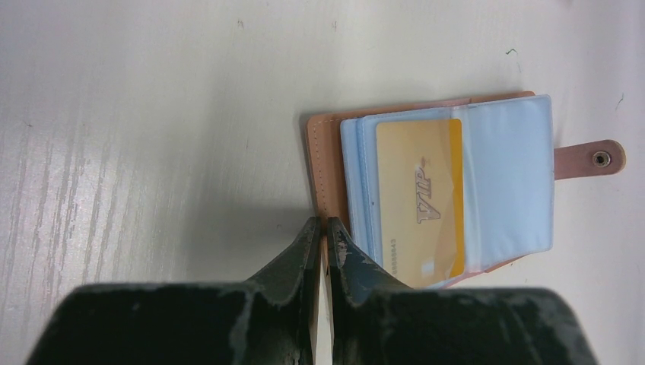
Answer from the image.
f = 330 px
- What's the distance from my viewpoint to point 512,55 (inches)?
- 8.1 in
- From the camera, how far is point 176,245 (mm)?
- 128 mm
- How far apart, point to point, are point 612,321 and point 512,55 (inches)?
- 9.7 in
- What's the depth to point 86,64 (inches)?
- 4.4 in
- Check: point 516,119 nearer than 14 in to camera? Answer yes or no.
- yes
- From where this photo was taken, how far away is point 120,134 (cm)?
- 11.8 cm
